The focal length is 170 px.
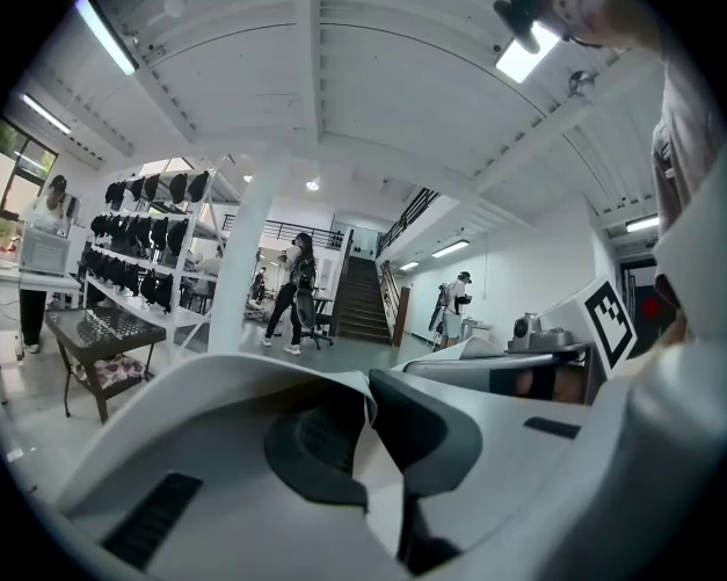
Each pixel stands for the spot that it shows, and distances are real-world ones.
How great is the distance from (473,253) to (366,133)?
3.045 m

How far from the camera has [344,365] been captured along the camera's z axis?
1.953 metres

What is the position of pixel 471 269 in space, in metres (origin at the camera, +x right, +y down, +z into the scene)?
(2.255, -0.432, 3.305)

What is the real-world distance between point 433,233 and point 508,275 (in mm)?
1577

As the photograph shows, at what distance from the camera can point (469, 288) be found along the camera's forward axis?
3288 mm

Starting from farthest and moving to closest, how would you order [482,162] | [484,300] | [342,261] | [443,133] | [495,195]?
[342,261], [484,300], [495,195], [482,162], [443,133]

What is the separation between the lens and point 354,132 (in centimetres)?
152.0

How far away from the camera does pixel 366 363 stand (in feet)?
7.135

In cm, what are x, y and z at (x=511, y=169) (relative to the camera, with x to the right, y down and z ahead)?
(152.9, -123.9, 125.0)

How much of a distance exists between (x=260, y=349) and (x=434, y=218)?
3.243 m

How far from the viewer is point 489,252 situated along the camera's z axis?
2855 mm

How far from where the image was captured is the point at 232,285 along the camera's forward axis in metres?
1.389

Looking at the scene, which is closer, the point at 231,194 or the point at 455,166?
the point at 231,194

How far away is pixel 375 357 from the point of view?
2481mm

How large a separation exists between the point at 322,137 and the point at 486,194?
83.01 inches

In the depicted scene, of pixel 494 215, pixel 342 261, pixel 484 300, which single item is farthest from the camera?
pixel 342 261

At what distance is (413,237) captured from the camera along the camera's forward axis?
3.589 meters

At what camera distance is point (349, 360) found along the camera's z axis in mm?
2188

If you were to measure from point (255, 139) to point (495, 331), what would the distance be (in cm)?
430.4

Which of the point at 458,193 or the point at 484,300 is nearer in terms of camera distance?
the point at 458,193

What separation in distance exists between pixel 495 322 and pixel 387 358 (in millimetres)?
1902

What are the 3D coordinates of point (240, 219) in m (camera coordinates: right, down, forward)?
(-1.153, -0.660, 1.378)
